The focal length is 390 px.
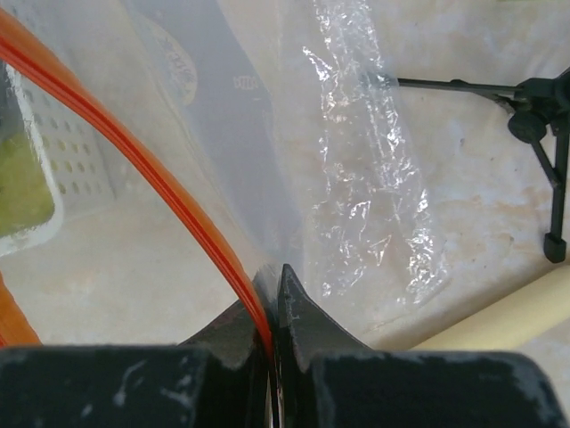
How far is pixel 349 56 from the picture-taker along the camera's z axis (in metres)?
0.288

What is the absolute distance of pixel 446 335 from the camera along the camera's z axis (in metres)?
0.283

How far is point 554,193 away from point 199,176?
0.254m

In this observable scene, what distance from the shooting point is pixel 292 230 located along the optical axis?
0.302m

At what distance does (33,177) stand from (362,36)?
0.254 metres

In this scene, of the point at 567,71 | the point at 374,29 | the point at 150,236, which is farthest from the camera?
the point at 150,236

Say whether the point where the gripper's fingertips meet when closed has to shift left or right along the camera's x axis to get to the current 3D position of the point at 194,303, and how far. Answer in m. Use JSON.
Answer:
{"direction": "left", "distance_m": 0.071}

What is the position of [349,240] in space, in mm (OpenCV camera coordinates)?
(50, 21, 300)

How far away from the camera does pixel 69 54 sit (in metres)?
0.303

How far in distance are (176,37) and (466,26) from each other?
0.710 feet

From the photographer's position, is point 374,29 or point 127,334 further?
point 127,334

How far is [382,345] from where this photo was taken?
0.305 m

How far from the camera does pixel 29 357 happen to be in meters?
0.033

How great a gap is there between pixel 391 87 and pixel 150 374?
0.292 meters

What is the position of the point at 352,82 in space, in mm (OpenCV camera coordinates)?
(51, -99, 289)

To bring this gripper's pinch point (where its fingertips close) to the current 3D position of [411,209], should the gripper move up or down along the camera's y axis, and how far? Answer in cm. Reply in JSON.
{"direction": "up", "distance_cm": 2.5}

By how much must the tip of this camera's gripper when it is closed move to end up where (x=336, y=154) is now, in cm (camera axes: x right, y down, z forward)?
(4.2, -6.7, 14.6)

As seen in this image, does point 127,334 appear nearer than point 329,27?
No

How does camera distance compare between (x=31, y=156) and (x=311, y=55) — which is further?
(x=311, y=55)

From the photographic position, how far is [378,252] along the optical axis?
0.982ft

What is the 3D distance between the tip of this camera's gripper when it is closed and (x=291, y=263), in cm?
15.7

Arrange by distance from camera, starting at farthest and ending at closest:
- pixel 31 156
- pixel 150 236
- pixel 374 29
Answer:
pixel 150 236
pixel 374 29
pixel 31 156

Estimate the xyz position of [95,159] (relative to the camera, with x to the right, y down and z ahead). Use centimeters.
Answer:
(-14.4, -4.2, 29.3)

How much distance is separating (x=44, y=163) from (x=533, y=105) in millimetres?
293

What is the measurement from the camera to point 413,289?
30.0 cm

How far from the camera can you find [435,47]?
0.928 ft

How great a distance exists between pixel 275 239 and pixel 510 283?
185mm
